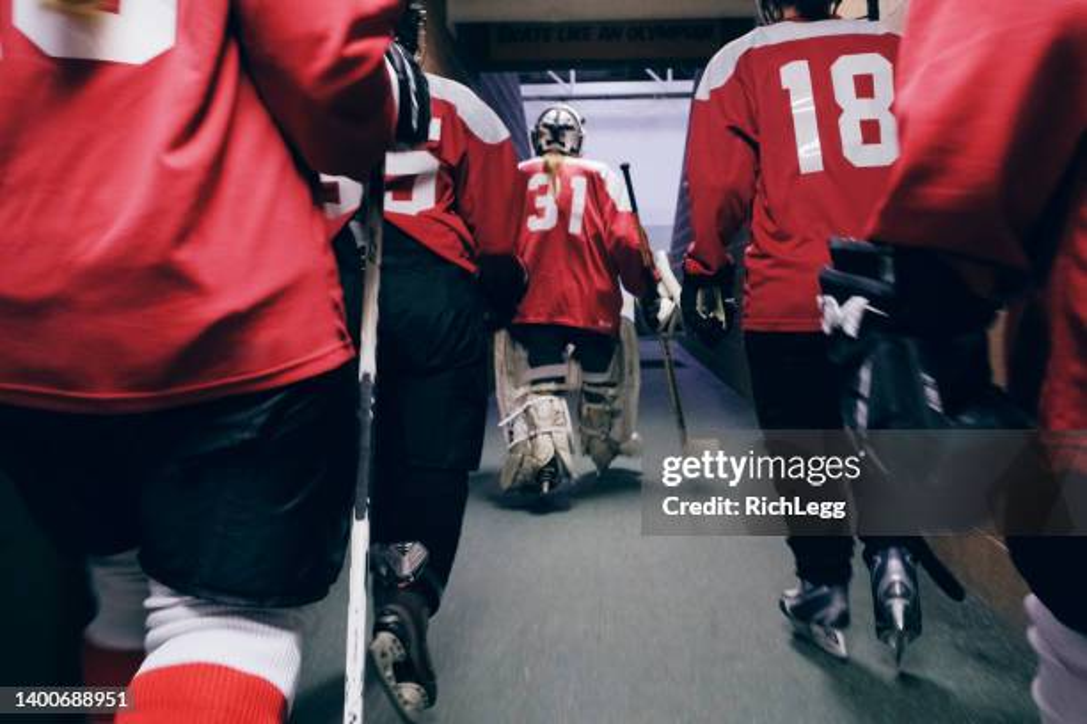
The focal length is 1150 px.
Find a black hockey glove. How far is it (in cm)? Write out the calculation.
Location: (910, 341)
Endpoints: (832, 240), (979, 428)
Span in the image = √((979 − 832)² + (428 − 240)²) = 239 px
Actual span ≈ 36.0 cm
Distance = focal length × actual span ÷ span in the image = 1150 × 36.0 ÷ 239 = 173.2 cm
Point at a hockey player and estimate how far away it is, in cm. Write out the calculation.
Location: (434, 362)
Endpoints: (396, 708), (466, 91)
Span in the image = √((466 − 396)² + (708 − 91)²) = 621 px
Actual span ≈ 155.5 cm
Distance = focal length × actual span ÷ span in the image = 1150 × 155.5 ÷ 621 = 288.0 cm
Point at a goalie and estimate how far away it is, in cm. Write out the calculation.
Location: (574, 314)
Endpoints: (553, 492), (581, 119)
Span in the image = √((581 − 553)² + (492 − 119)²) = 374 px
Actual span ≈ 156.9 cm
Distance = focal length × actual span ÷ span in the image = 1150 × 156.9 ÷ 374 = 482.4 cm
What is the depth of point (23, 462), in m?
1.724
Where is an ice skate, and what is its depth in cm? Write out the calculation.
Location: (896, 598)
Endpoints: (890, 547), (901, 664)
Span in the image = √((901 − 890)² + (664 − 547)²) = 118 px
Actual span ≈ 28.4 cm
Distance = focal length × actual span ÷ span in the image = 1150 × 28.4 ÷ 118 = 276.8 cm
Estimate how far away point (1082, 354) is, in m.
1.606
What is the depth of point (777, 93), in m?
2.905
